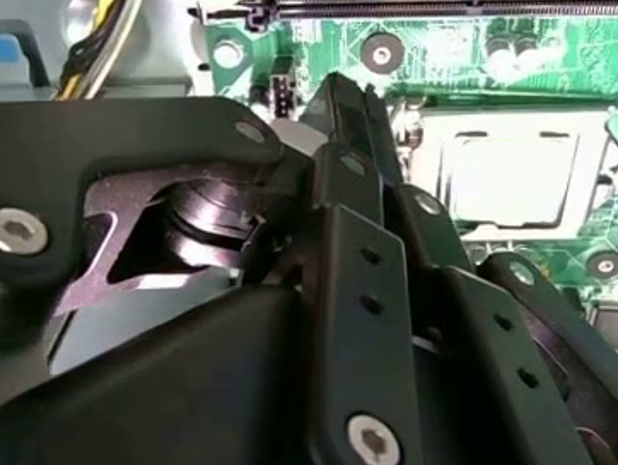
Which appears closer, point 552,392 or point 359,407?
point 359,407

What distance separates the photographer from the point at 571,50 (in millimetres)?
184

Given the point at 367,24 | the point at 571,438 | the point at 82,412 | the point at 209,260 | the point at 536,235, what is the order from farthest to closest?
the point at 536,235 → the point at 367,24 → the point at 209,260 → the point at 571,438 → the point at 82,412

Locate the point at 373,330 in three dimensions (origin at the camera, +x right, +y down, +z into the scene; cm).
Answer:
(0.8, 1.2, 8.4)

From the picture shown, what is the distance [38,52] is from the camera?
21.2 centimetres

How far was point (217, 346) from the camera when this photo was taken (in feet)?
0.261

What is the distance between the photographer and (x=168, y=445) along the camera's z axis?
65mm

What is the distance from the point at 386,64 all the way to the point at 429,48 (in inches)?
0.49

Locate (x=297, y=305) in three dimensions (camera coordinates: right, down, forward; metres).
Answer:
(-0.002, 0.010, 0.093)

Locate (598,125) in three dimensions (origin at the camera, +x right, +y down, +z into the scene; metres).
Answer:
(0.081, -0.030, 0.192)

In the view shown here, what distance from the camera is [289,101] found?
19.3cm

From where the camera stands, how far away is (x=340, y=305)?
0.279 ft

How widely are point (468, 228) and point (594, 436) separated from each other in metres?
0.115

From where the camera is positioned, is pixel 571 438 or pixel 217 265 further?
pixel 217 265

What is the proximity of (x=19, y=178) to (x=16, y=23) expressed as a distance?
0.149 m

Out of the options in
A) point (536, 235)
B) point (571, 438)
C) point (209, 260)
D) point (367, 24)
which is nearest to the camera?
point (571, 438)

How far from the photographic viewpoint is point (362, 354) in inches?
3.12

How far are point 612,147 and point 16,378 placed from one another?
0.586 feet

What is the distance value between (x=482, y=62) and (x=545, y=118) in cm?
2.4

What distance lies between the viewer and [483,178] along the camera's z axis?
205mm

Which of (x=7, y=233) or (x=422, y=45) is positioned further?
(x=422, y=45)

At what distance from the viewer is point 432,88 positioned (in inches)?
7.68

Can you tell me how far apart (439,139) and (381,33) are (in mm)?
36
